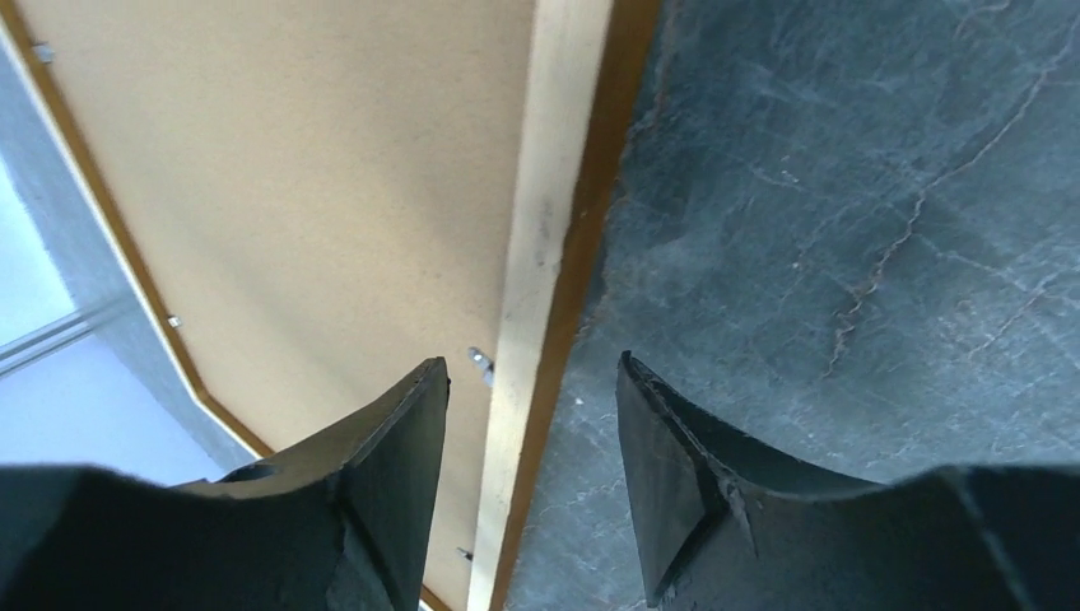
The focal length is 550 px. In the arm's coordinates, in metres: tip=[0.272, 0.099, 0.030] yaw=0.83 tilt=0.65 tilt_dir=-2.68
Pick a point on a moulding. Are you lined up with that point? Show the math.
Moulding: at (548, 229)
Going straight down, the gripper lands at: (574, 327)
Offset right in the image ~ -0.006 m
Offset up in the image ~ 0.034 m
Image right, in the arm's axes = (cos(yaw), sin(yaw)) = (cos(0.83), sin(0.83)) = (0.675, 0.738)
Image up, in the arm's axes = (-sin(yaw), cos(yaw)) = (-0.738, 0.675)
Move = offset right * image right + offset up * image up = -0.006 * (0.675, 0.738) + 0.034 * (-0.738, 0.675) = (-0.029, 0.019) m
Goal = tip + move = (0.272, 0.099) + (-0.029, 0.019) = (0.243, 0.118) m
Length of the move = sqrt((-0.029)**2 + 0.019**2) = 0.035 m
Lined up (within 0.02 m)? 0.035 >= 0.02, so no
